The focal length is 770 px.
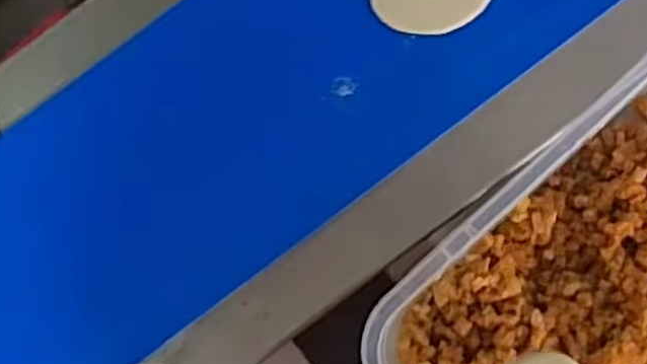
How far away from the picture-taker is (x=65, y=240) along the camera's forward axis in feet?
2.240

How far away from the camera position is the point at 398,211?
0.583 metres

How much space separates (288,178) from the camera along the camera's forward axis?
60.6cm

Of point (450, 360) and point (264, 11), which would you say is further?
point (264, 11)

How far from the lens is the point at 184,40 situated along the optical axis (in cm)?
60.9

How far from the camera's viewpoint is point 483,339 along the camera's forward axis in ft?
1.734

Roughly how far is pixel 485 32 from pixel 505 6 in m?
0.025

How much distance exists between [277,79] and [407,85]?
0.099 metres

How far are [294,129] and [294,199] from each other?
0.054m

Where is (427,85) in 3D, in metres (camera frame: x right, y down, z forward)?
(0.078, -0.072, 0.567)

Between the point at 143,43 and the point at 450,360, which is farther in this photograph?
the point at 143,43

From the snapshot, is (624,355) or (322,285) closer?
(624,355)

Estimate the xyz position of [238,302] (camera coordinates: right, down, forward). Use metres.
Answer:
(-0.061, 0.091, 0.610)

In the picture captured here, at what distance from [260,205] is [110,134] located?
130 mm

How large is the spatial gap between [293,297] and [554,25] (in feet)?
0.951

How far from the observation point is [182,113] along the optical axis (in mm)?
630

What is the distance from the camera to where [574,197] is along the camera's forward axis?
22.18 inches

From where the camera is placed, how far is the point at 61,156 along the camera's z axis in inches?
25.52

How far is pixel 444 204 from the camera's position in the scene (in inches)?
22.63

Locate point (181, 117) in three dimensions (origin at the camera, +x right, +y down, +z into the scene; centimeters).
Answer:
(-10.8, -5.2, 63.0)

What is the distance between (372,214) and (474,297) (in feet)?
0.337
